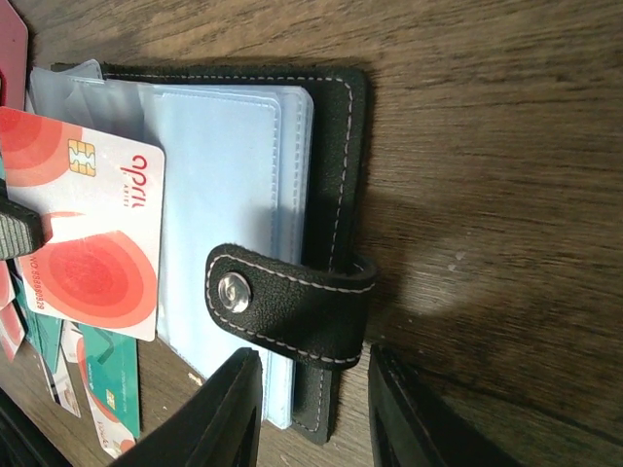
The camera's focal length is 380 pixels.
- Along the viewing direction, how far away is the card located at column 91, row 182?
- 126 millimeters
- Left of the end effector or right of it, where's the card located at column 91, row 182?
- left
